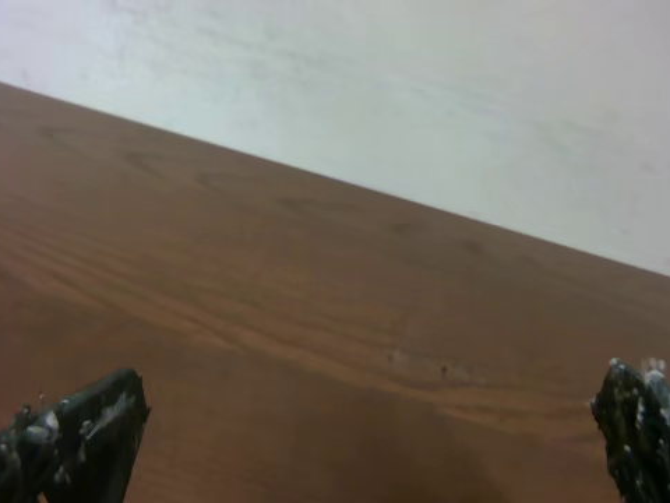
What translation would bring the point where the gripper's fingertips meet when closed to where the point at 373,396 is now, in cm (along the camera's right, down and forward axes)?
(2.2, 6.7, 22.3)

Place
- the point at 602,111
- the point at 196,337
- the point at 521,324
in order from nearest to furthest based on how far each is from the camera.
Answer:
the point at 196,337
the point at 521,324
the point at 602,111

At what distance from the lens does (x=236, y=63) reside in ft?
1.901

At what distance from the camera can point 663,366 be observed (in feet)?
1.345

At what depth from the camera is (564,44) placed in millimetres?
489

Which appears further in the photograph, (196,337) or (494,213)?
(494,213)

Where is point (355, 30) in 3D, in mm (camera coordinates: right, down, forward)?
(25, -261, 530)

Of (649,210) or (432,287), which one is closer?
(432,287)

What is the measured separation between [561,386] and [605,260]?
296 mm

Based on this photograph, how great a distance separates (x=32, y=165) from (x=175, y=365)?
12.92 inches

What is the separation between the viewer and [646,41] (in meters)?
0.471

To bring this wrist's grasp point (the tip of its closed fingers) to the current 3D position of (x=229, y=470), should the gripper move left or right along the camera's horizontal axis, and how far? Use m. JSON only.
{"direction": "left", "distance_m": 0.064}

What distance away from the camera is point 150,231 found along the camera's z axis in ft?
1.427

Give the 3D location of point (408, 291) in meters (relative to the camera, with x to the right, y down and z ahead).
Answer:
(0.071, 0.038, 0.433)

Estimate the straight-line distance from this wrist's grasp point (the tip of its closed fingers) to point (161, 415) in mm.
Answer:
221

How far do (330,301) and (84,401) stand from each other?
321 millimetres

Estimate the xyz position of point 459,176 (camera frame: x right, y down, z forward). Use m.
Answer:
(0.165, -0.098, 0.586)

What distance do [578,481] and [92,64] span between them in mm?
715

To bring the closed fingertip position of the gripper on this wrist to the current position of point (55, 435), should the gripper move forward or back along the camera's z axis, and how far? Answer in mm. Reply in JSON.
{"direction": "back", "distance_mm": 23}

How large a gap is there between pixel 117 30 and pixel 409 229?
452mm

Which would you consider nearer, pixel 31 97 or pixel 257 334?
pixel 257 334

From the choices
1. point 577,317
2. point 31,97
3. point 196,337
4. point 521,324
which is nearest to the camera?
point 196,337

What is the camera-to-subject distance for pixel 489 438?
1.001ft

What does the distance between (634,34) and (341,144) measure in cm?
35.6

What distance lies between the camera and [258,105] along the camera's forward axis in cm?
59.9

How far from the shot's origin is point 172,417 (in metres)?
0.277

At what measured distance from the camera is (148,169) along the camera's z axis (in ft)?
1.766
